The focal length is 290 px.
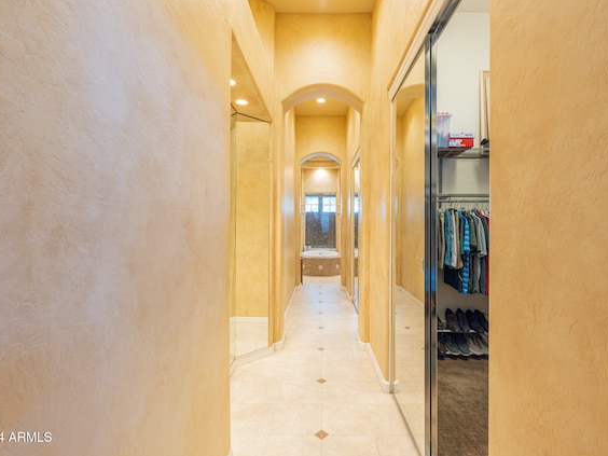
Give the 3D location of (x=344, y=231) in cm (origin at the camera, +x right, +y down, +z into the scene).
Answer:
(103, 8, 719)

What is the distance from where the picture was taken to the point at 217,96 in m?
1.57

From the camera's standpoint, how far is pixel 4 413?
524 mm

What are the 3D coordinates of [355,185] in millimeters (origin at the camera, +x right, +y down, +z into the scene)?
(973, -784, 5353)

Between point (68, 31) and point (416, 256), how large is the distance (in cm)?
197

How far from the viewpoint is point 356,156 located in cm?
507

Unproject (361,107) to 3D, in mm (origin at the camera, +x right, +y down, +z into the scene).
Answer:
(725, -1495, 3544)

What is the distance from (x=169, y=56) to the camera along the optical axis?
1068 millimetres

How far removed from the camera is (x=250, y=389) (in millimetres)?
2637

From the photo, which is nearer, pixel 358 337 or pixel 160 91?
pixel 160 91

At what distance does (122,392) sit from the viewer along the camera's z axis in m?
0.83

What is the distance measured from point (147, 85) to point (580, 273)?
127cm

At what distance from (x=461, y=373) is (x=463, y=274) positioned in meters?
0.91

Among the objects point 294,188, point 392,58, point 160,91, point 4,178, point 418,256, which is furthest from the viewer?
point 294,188

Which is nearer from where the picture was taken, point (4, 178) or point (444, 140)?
point (4, 178)

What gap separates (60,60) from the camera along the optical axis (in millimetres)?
626

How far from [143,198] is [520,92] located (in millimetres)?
1156

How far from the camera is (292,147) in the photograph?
5.45 metres

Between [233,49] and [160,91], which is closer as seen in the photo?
[160,91]

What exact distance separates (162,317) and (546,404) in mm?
1167

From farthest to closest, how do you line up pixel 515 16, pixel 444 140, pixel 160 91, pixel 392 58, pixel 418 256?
pixel 444 140, pixel 392 58, pixel 418 256, pixel 160 91, pixel 515 16

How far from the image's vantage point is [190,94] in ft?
4.13

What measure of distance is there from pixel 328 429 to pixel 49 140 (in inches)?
90.7
